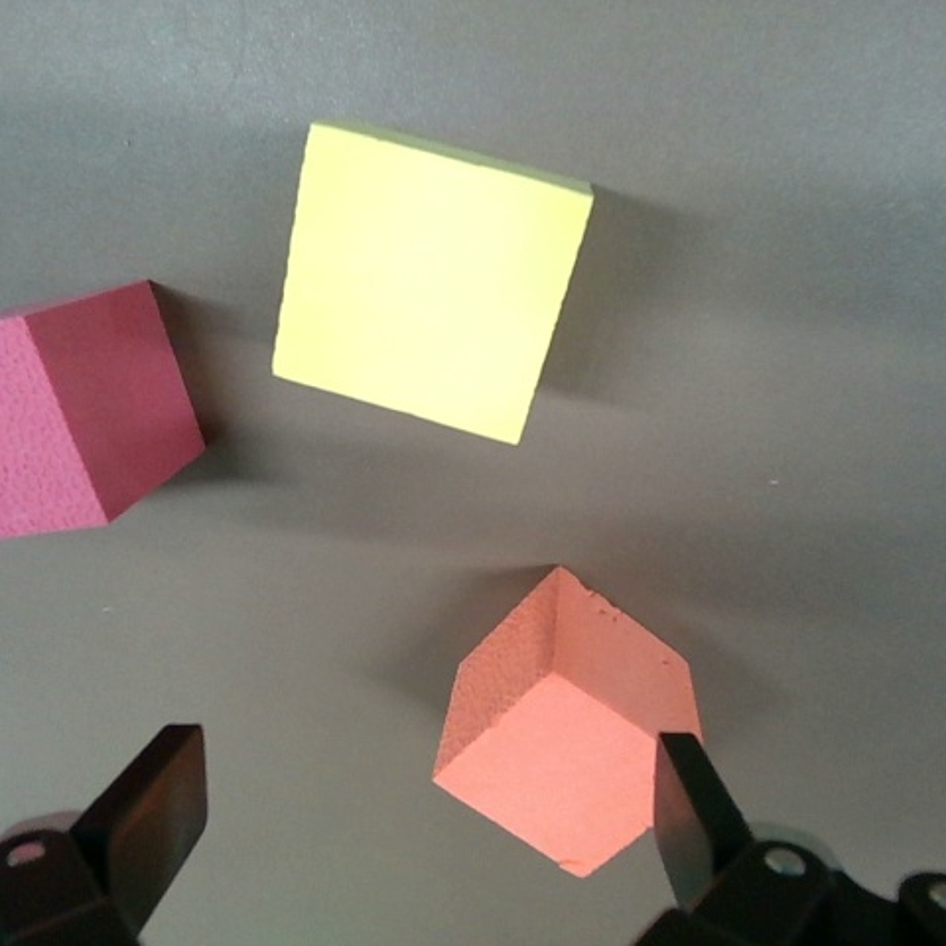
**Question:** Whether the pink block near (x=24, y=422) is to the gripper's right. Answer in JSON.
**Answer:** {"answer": false}

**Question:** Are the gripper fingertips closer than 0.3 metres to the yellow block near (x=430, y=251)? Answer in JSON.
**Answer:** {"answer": true}

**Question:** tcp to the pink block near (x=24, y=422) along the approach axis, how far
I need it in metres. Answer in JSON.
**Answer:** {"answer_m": 0.045}

